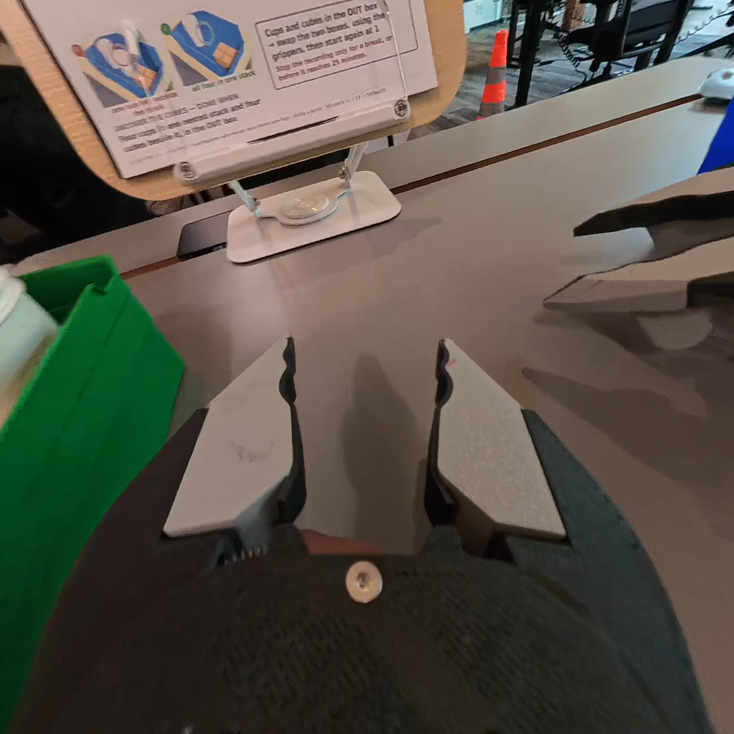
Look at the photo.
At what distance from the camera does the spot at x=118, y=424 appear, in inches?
Roughly 7 in.
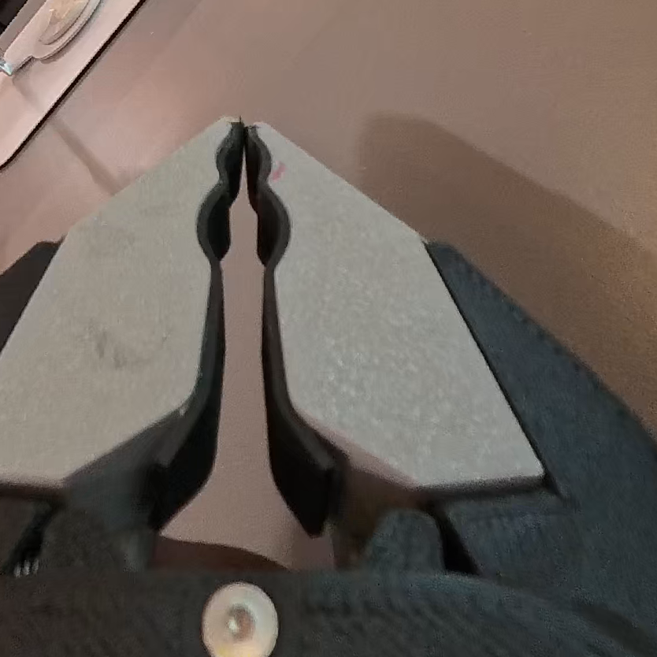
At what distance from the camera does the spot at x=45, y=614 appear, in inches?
Roughly 2 in.
